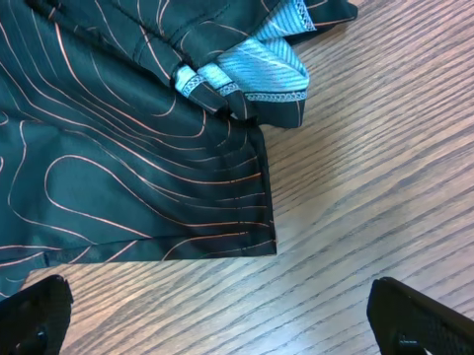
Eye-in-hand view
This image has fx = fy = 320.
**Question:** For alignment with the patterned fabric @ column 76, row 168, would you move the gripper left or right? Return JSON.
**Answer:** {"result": "left"}

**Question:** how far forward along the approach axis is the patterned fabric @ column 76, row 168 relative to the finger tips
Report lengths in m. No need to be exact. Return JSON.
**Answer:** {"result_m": 0.11}

